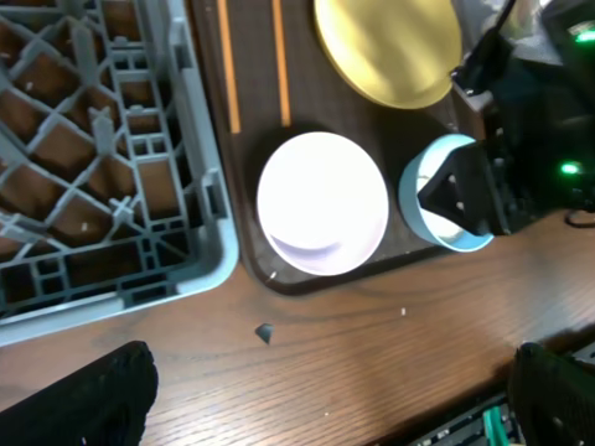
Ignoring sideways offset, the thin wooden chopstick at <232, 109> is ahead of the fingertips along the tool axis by 28.8 cm.
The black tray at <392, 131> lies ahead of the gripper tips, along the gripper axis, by 35.9 cm.
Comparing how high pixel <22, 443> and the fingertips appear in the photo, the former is lower.
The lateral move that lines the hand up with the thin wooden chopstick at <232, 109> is 8.3 cm left.
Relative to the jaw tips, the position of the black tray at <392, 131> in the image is higher.
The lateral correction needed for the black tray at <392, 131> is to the right.
